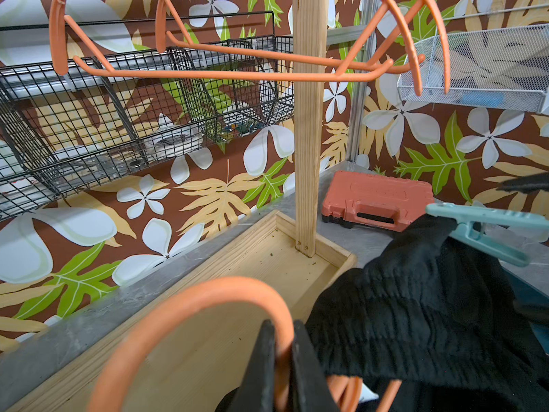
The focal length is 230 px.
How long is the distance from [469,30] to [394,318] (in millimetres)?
701

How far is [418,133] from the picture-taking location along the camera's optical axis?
0.693m

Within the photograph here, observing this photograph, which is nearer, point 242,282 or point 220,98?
point 242,282

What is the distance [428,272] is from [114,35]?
1.639ft

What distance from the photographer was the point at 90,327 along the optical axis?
462mm

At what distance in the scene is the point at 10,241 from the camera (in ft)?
1.313

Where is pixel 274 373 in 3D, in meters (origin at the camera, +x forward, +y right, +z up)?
(0.072, 0.000, -0.048)

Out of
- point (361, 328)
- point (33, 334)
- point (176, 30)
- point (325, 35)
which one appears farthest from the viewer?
point (33, 334)

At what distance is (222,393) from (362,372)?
35.3 centimetres

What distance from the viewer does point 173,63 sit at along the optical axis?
0.402 m

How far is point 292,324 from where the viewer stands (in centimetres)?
8.2

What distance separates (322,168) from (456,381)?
0.788m

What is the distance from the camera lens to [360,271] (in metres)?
0.137

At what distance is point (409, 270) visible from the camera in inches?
4.73

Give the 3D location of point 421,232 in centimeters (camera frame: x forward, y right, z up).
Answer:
(14.4, 9.3, -1.6)

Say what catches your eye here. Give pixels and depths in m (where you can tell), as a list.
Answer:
- white mesh basket [487, 78]
- mint clothespin [502, 217]
- orange case [376, 199]: 0.594 m
- grey table [373, 242]: 0.562 m
- black wire basket [95, 117]
- orange hanger [181, 303]

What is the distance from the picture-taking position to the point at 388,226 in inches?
21.46

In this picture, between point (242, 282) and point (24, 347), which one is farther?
point (24, 347)
